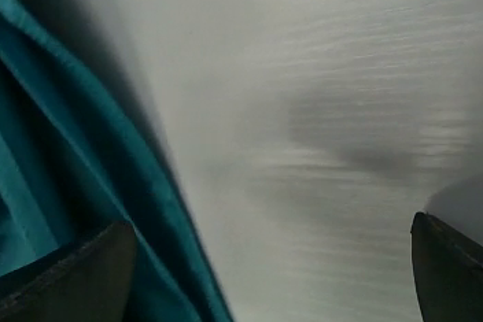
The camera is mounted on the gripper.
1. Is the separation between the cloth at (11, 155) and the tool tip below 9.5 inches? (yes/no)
yes
